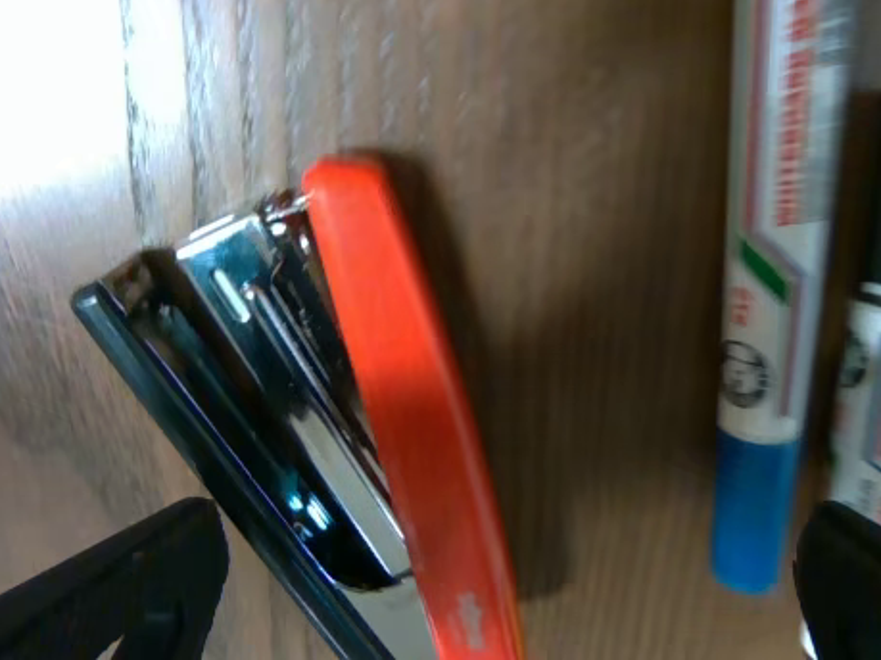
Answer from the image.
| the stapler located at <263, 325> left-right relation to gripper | left |
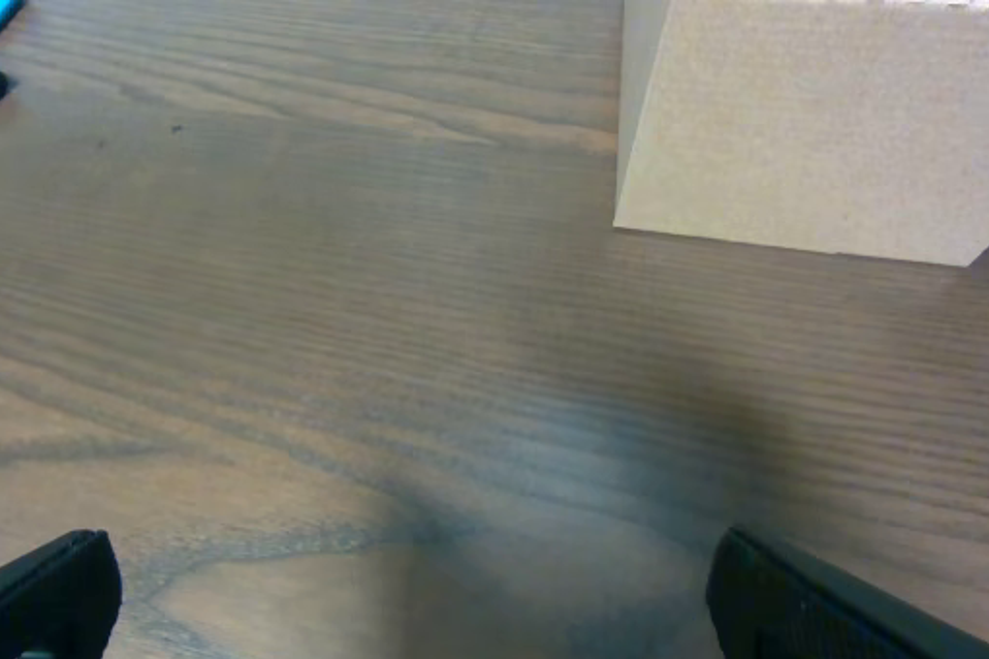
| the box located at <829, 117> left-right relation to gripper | right |
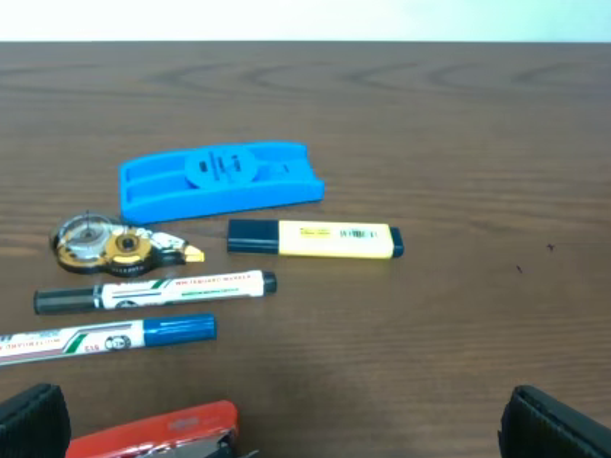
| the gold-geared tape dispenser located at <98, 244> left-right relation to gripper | left |
